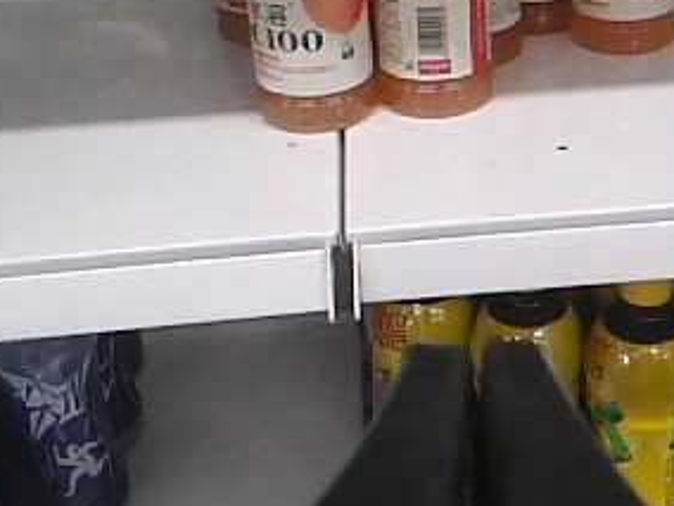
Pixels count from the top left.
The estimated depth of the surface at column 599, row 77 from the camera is 655 mm.
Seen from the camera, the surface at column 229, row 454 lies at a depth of 869 mm.
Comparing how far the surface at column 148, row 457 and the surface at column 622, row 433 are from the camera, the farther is the surface at column 148, row 457.
